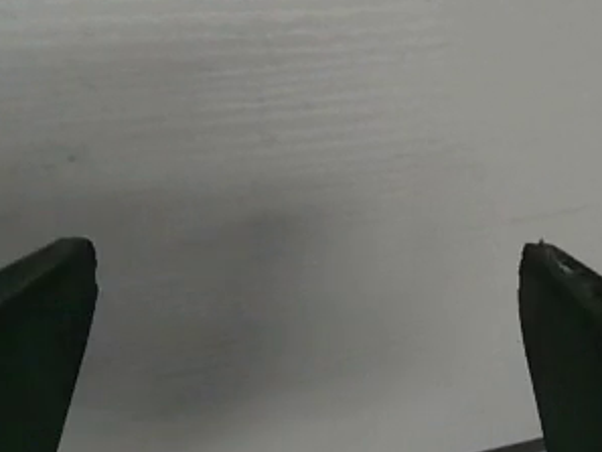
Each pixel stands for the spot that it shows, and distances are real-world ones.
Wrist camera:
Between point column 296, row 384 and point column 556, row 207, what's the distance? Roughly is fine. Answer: About 11 cm.
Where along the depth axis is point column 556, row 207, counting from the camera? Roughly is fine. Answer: About 27 cm.
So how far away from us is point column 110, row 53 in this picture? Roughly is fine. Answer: About 21 cm.
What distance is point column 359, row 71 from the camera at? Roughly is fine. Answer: About 23 cm.
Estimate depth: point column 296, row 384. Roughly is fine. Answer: About 27 cm.
